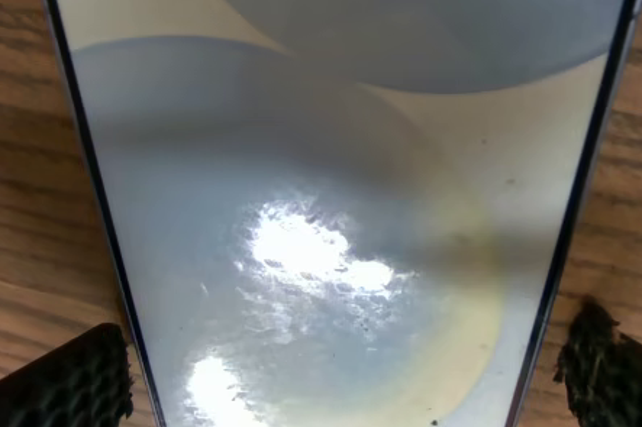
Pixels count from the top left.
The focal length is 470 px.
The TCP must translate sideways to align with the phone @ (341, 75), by 0.2 cm to the right.
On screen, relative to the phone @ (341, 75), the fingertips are lower.
